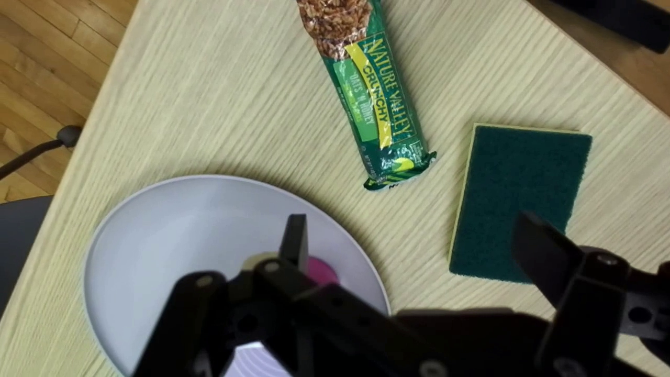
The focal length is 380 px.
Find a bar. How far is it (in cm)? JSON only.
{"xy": [373, 99], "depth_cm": 23.7}
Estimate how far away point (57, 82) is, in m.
1.09
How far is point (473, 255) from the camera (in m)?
0.27
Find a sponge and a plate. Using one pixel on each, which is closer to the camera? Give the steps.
Sponge: at (518, 189), depth ≈ 25.3 cm
Plate: at (173, 225), depth ≈ 30.9 cm
Compare the depths: 25.3 < 30.9
Answer: sponge
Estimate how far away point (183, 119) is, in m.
0.29
